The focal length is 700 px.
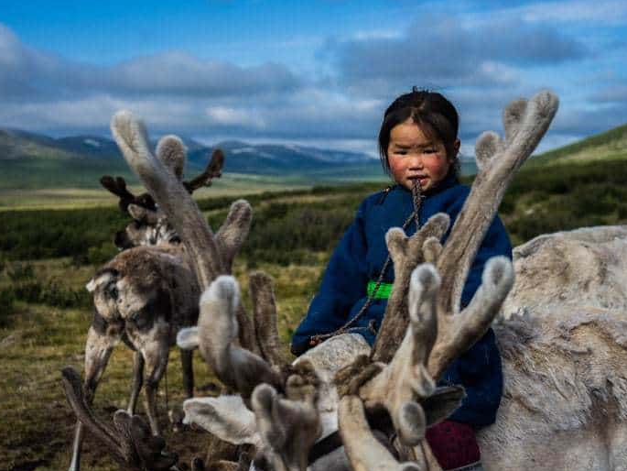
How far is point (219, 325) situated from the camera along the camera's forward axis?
1811 mm

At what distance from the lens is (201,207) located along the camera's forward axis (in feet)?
102

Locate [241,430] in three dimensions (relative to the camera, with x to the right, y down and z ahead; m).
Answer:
(-0.22, 0.58, 2.11)

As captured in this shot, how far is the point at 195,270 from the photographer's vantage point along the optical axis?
2340 millimetres

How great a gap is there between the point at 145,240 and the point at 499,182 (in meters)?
6.51

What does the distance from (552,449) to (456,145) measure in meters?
1.33

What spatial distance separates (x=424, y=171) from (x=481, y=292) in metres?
1.20

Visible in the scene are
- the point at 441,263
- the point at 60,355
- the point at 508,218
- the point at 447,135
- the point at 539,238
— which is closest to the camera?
the point at 441,263

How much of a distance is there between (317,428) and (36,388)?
757 cm

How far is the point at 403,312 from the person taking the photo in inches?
91.0

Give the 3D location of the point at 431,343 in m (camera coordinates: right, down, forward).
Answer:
(0.32, 0.29, 1.93)

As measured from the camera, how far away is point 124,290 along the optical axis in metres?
6.90

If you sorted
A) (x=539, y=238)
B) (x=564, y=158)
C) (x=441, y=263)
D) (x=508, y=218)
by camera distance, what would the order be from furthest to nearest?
(x=564, y=158), (x=508, y=218), (x=539, y=238), (x=441, y=263)

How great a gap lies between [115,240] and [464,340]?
23.4 feet

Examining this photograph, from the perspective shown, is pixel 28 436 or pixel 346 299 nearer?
pixel 346 299

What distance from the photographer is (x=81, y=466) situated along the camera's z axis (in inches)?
252

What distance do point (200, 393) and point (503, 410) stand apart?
639 cm

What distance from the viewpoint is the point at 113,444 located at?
283 centimetres

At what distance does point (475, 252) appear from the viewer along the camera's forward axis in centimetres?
241

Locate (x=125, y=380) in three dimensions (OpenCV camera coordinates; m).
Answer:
(-2.42, 1.87, 9.07)

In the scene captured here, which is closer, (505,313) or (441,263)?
(441,263)

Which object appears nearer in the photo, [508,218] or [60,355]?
[60,355]

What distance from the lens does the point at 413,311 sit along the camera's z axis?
6.05 ft
